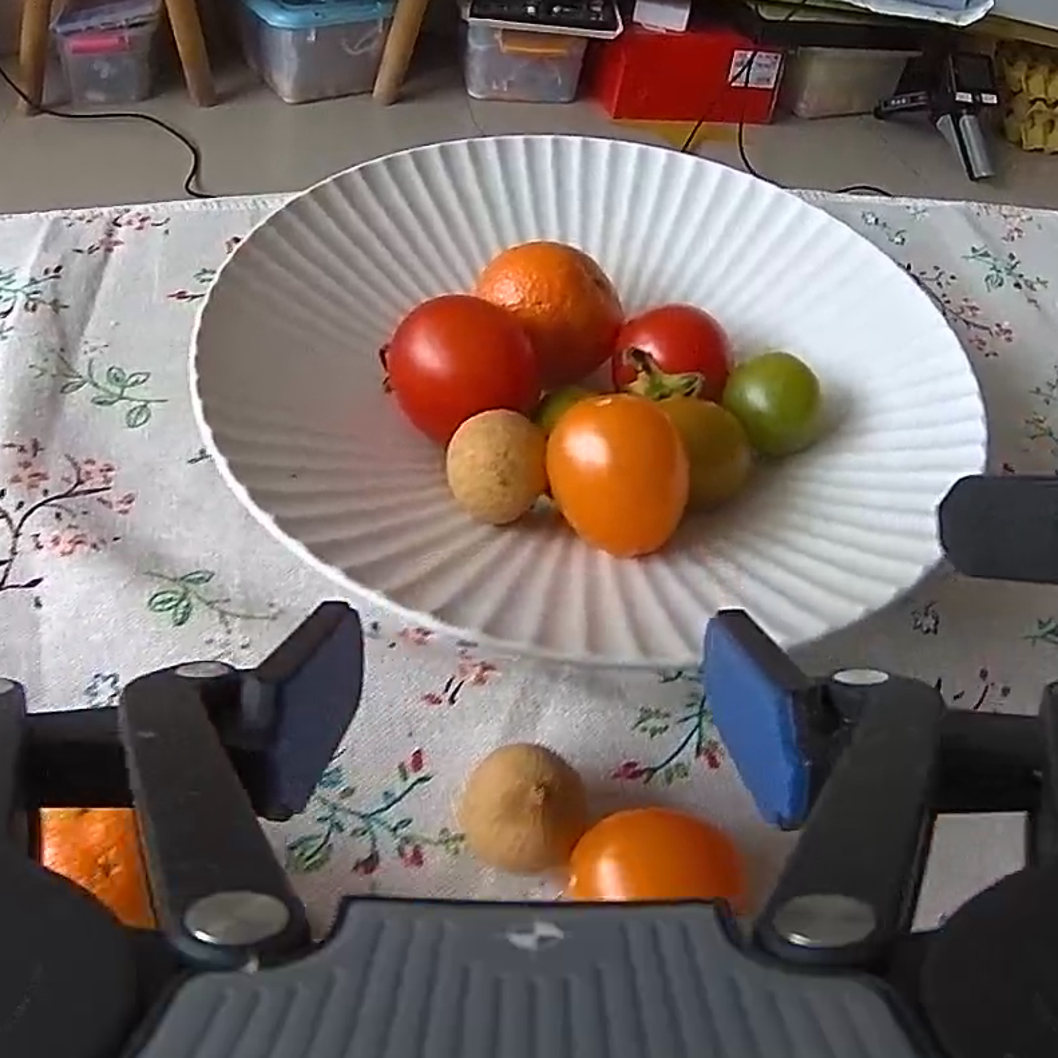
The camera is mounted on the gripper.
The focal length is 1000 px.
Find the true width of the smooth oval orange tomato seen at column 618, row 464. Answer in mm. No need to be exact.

31 millimeters.

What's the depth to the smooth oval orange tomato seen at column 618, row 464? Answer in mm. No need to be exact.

220 millimeters.

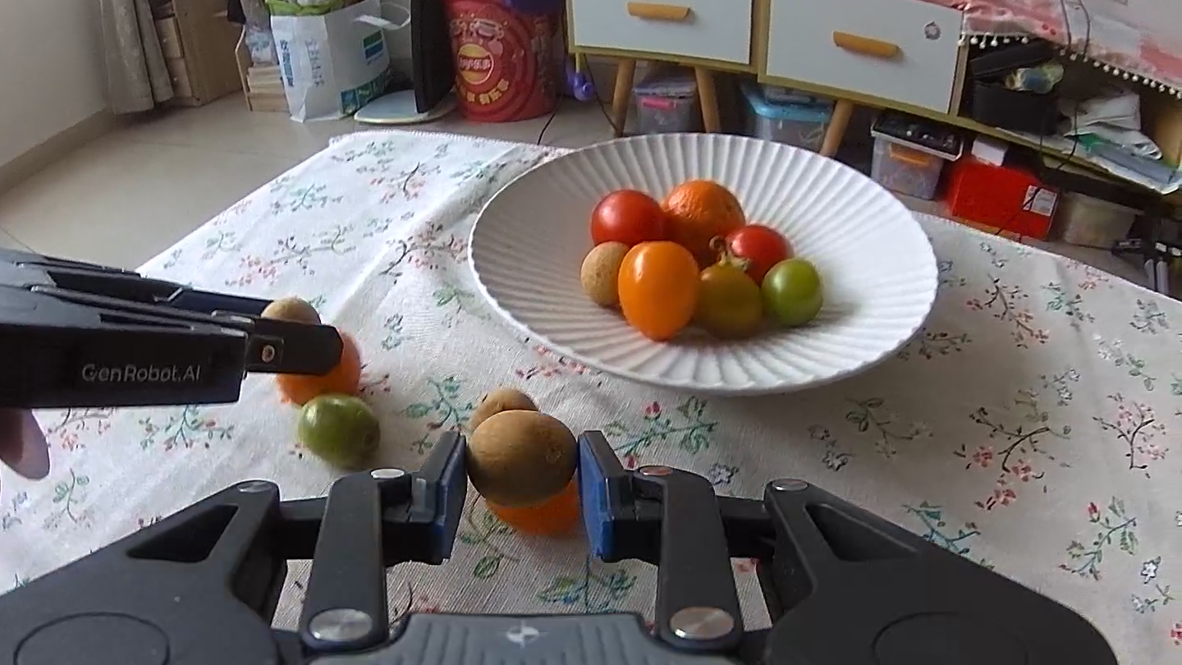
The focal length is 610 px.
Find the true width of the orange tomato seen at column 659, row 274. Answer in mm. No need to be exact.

30 millimeters.

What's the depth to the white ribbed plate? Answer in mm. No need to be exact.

246 millimeters.

